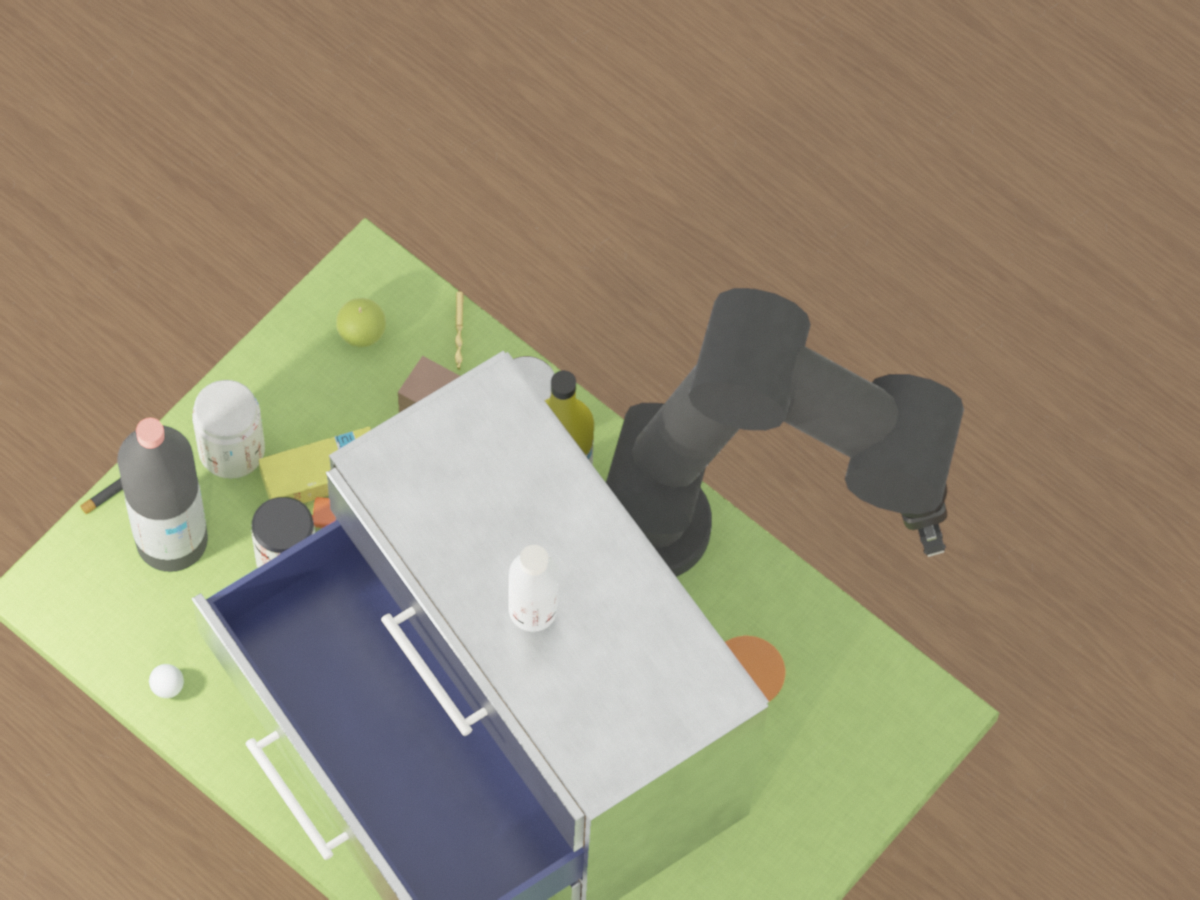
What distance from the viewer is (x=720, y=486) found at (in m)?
5.611

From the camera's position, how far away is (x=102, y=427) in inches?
221.61

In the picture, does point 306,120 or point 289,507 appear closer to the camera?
point 289,507

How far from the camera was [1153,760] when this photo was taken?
5446 millimetres

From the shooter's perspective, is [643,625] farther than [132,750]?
No

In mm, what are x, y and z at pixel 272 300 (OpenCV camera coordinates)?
(-493, -225, 5724)

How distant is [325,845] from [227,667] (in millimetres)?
255

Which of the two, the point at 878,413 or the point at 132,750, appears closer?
the point at 878,413

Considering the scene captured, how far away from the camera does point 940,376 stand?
18.686 ft

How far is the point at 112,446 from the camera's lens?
221.12 inches

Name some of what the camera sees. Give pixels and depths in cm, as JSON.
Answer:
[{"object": "ball", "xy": [166, 681], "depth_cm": 448.0}]

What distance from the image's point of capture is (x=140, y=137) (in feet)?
19.147

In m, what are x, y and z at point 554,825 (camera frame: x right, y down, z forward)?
(-0.052, 0.427, 4.323)

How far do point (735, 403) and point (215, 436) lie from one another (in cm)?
73.5

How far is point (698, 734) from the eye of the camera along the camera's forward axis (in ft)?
13.546

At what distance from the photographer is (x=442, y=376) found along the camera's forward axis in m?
4.634

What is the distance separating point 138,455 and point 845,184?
178.9 centimetres

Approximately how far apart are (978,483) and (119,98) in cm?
145.1
